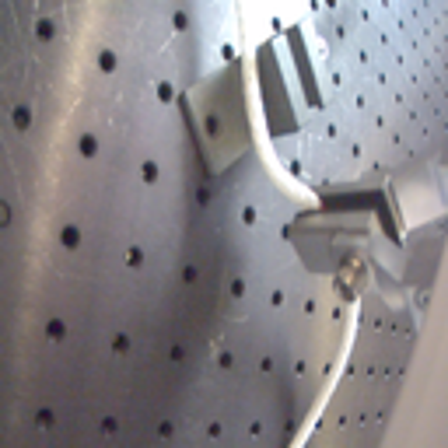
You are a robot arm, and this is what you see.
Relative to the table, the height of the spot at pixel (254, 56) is 17 mm.
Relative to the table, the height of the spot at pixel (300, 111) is 29 mm.
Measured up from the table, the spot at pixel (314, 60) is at 29 mm.
